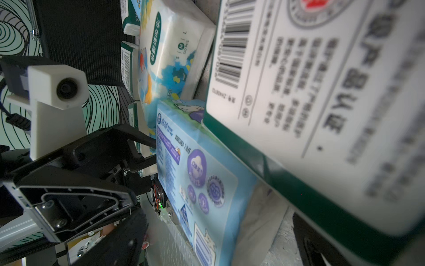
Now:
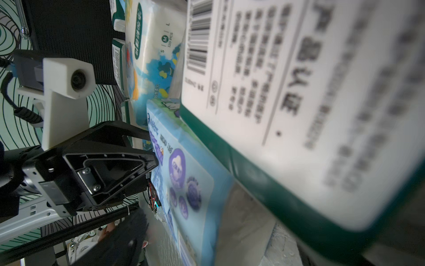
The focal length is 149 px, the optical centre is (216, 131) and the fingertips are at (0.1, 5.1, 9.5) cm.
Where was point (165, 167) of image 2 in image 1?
[182, 166]
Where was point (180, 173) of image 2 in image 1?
[201, 172]
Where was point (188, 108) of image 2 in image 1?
[215, 117]
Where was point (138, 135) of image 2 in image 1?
[145, 142]
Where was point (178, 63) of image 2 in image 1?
[191, 69]
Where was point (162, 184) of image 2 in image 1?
[174, 183]
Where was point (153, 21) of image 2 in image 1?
[171, 29]
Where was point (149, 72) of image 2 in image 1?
[164, 77]
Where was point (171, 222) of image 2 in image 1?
[185, 218]
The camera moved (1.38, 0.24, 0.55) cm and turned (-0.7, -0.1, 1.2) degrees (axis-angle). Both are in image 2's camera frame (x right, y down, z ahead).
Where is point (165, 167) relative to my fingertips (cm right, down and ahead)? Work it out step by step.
Match in image 1: (182, 166)
Lens distortion: small
With the camera's turn undone = (182, 166) rotated by (0.7, 0.1, -1.2) degrees = (183, 165)
Shift in x = 183 - 165 = 18 px
Pixels from centre = 183 - 216 = -33 px
Depth = (focal length × move right - pixels from centre × move ahead) / shift = (149 × 1.38 - (-33) × 0.55) / 18 = (205.62 - (-18.15)) / 18 = 223.77 / 18 = 12.4 cm
Right of the camera ≈ -4.3 cm
Down from the camera ≈ 2.8 cm
Offset = (right, down, depth) - fingertips = (-4.3, 2.8, 12.4) - (0.1, 5.1, 9.5) = (-4.4, -2.3, 2.9) cm
Is that point where the fingertips would close? no
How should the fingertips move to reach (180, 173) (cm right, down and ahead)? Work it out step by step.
Match in image 1: (201, 172)
Lens distortion: small
With the camera's turn undone = (201, 172) rotated by (0.7, 0.1, -1.2) degrees = (202, 170)
Shift in x = 202 - 180 = 22 px
Pixels from centre = 202 - 216 = -14 px
Depth = (focal length × move right - pixels from centre × move ahead) / shift = (149 × 1.38 - (-14) × 0.55) / 22 = (205.62 - (-7.7)) / 22 = 213.32 / 22 = 9.7 cm
Right of the camera ≈ -2.3 cm
Down from the camera ≈ 2.6 cm
Offset = (right, down, depth) - fingertips = (-2.3, 2.6, 9.7) - (0.1, 5.1, 9.5) = (-2.4, -2.5, 0.2) cm
Is that point where the fingertips would close? no
